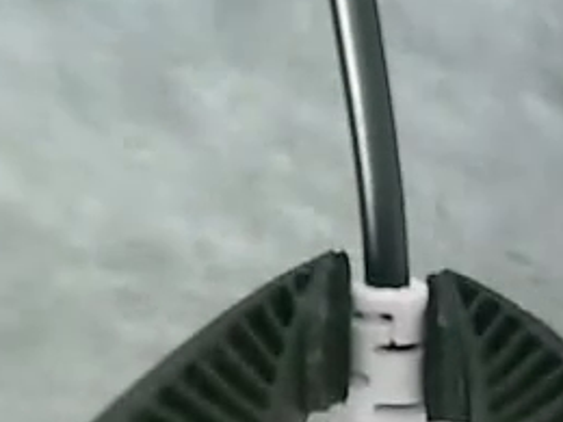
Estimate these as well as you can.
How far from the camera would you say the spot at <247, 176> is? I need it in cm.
approx. 21.8 cm
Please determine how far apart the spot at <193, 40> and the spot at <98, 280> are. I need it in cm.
approx. 5.7 cm
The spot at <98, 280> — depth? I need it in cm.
approx. 22.5 cm
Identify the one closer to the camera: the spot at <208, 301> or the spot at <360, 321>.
the spot at <360, 321>
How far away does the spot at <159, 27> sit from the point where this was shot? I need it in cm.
approx. 21.1 cm
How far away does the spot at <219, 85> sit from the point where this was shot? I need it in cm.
approx. 21.4 cm
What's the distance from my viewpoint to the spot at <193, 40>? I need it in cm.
approx. 21.1 cm
